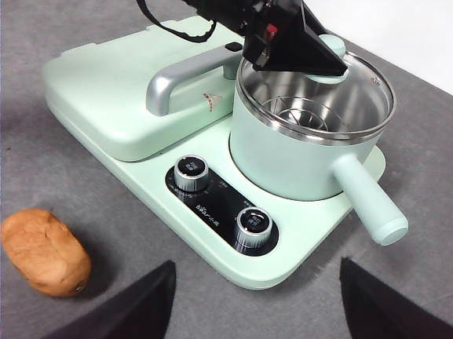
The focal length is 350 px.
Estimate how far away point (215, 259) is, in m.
0.313
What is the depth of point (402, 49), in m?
0.690
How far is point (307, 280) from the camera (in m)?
0.371
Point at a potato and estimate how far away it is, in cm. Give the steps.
Position in the image: (45, 252)
Opposite edges: (14, 213), (78, 292)
Span in pixels = √((78 − 14)² + (292 − 213)²) = 102 px
Real span ≈ 9.2 cm
Depth = focal length × real span ÷ span in pixels = 350 × 9.2 ÷ 102 = 31.6 cm
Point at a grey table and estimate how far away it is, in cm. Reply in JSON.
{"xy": [440, 155], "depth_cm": 54.4}
